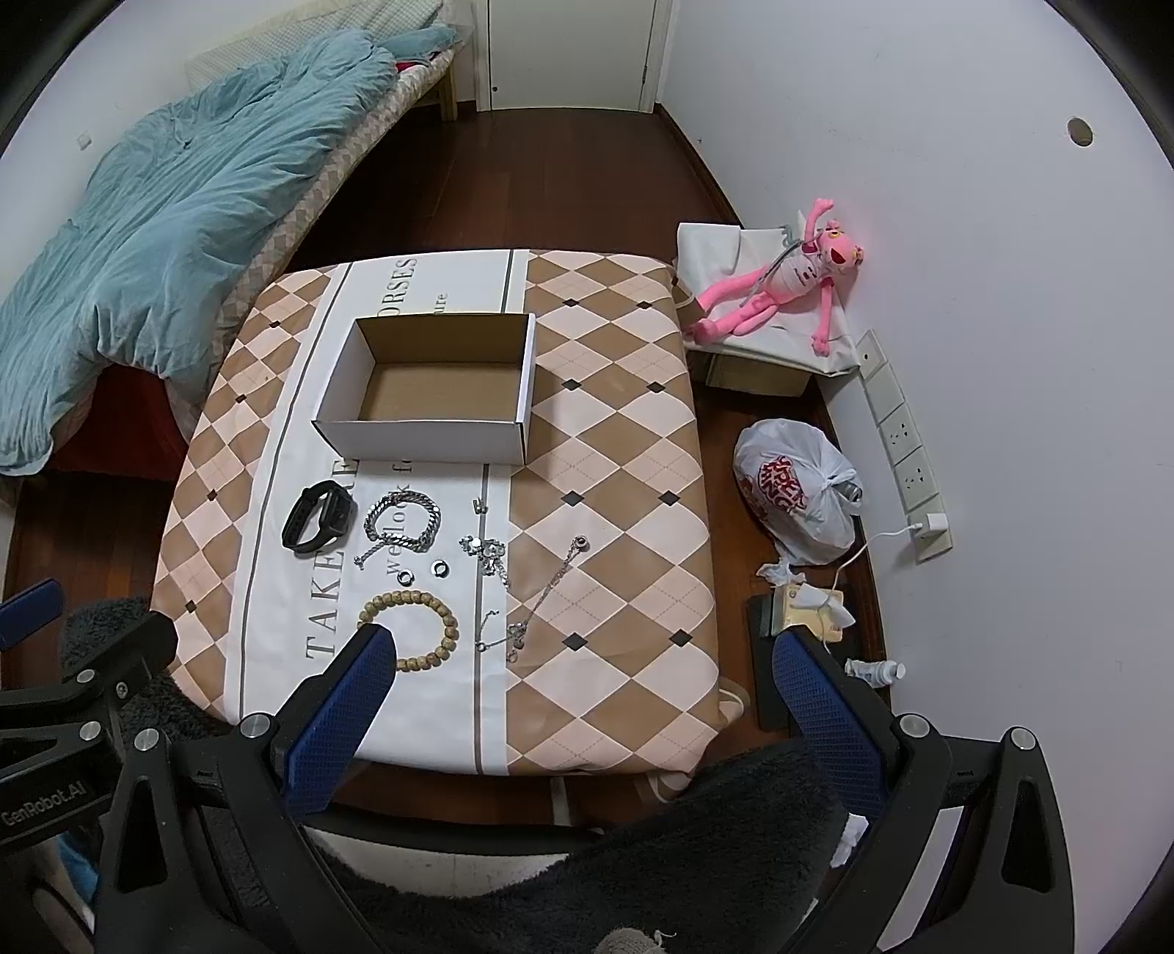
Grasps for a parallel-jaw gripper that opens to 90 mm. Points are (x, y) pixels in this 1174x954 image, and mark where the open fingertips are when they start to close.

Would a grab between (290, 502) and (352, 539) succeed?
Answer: Yes

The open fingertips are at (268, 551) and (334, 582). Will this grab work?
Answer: No

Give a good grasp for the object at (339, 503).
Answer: [[297, 495], [352, 535]]

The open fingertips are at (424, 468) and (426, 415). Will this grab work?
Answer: Yes

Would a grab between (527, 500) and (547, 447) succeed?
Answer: No

